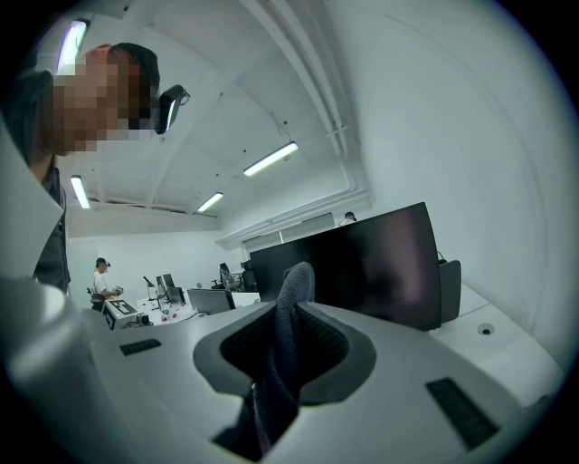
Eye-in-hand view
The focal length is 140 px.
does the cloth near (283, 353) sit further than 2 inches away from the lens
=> Yes.
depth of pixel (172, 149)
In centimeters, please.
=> ~185.9 centimeters.
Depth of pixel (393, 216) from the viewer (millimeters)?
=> ~303 millimeters.
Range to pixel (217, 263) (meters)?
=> ~4.589 meters.
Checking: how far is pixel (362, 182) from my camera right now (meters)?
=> ~2.764 meters.
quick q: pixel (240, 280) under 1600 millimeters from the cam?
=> No.
